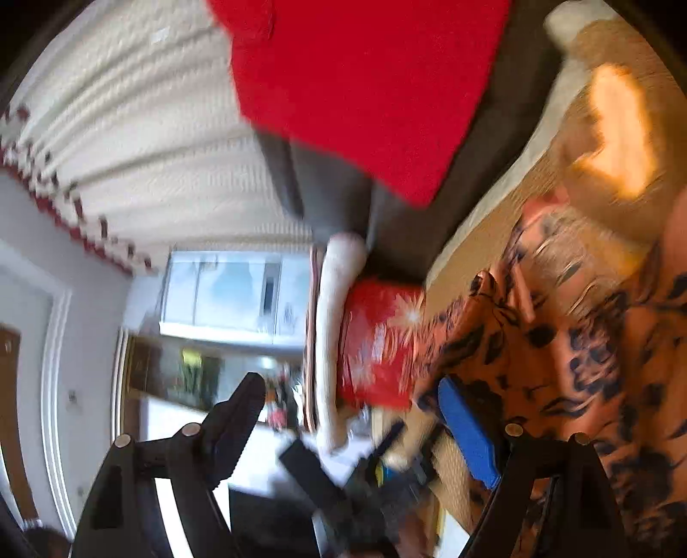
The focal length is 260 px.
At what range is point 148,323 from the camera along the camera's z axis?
5.215 ft

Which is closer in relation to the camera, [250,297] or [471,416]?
[471,416]

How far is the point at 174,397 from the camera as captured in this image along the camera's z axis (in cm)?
166.2

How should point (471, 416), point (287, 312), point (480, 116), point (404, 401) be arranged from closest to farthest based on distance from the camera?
point (471, 416)
point (480, 116)
point (404, 401)
point (287, 312)

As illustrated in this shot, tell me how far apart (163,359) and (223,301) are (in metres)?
0.871

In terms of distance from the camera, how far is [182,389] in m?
1.671

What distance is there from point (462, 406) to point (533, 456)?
0.037m

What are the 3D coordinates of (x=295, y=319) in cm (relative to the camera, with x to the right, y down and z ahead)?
(-28.8, 11.1, 147.6)

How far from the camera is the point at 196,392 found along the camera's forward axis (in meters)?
1.673

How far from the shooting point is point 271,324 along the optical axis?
1.474 m

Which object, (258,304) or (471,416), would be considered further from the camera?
(258,304)

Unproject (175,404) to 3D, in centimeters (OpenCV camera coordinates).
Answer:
(-135.0, 82.9, 165.6)

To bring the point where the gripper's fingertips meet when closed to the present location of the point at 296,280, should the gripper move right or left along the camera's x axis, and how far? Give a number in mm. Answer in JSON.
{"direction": "left", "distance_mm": 287}

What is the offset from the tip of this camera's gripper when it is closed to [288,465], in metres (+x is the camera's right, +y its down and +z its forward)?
(-0.064, 0.145, 0.116)

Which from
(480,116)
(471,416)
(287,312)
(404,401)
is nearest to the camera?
(471,416)

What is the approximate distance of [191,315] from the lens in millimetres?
1483

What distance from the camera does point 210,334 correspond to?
4.826 feet

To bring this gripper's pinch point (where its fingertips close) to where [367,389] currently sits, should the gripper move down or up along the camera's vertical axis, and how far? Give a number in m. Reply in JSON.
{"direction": "down", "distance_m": 0.188}

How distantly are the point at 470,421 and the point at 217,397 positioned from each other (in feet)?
6.531

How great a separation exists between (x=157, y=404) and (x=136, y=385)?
27.7 cm

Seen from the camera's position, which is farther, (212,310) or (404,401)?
(212,310)

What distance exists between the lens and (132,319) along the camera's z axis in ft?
5.244

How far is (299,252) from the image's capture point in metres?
1.498

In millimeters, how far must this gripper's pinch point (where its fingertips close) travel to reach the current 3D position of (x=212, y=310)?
1590

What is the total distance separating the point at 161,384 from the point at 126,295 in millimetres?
794

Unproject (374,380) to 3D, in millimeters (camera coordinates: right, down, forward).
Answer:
(71, 202, 637)

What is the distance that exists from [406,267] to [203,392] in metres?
1.775
